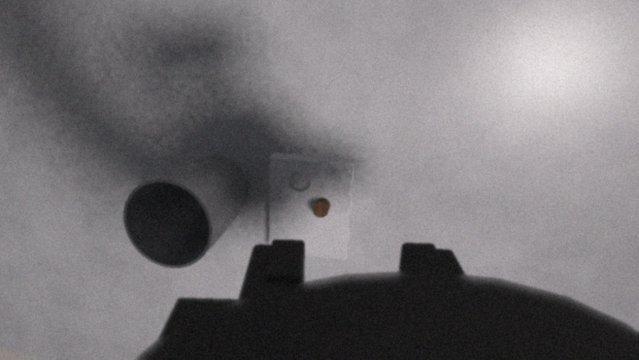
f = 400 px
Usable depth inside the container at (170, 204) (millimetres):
63
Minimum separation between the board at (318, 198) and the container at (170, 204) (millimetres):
16
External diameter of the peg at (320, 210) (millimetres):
10
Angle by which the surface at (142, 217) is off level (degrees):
90
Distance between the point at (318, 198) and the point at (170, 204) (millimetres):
93
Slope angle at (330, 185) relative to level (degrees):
0
